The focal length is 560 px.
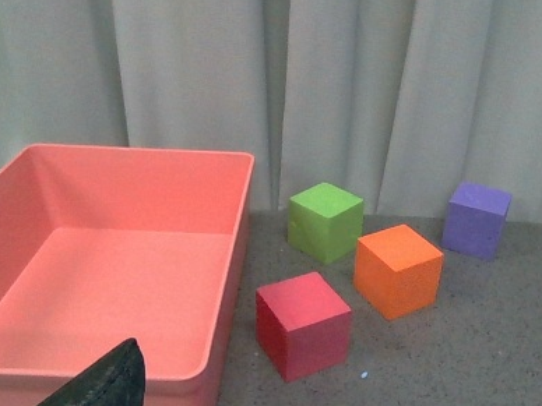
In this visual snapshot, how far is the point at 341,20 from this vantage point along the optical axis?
60.2cm

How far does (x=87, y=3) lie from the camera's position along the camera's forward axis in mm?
639

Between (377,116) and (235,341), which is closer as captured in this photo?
(235,341)

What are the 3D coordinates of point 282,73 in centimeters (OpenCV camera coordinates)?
(1.5, -14.8, 65.8)

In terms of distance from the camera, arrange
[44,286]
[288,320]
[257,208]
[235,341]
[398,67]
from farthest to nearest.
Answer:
[257,208], [398,67], [44,286], [235,341], [288,320]

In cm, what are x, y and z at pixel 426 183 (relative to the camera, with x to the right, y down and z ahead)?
(19.2, -2.4, 67.8)

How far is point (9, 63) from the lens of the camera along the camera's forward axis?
2.144 ft

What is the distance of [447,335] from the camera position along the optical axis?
1.665ft

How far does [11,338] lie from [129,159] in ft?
0.722

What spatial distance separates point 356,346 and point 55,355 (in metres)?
0.266

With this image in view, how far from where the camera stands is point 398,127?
64.6 centimetres

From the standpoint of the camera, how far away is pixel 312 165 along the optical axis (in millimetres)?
682

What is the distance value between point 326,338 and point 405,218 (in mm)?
294

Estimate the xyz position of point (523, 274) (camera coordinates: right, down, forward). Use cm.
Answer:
(28.2, 7.9, 59.7)

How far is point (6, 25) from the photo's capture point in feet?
2.058

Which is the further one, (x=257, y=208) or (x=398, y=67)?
(x=257, y=208)

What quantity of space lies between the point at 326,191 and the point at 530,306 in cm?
25.2

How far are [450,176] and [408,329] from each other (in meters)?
0.236

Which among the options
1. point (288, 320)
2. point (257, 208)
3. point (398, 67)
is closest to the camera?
point (288, 320)

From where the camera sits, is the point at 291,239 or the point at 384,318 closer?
the point at 384,318

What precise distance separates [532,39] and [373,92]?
180 millimetres

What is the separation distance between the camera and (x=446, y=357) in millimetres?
481

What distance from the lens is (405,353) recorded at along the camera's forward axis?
0.487 m
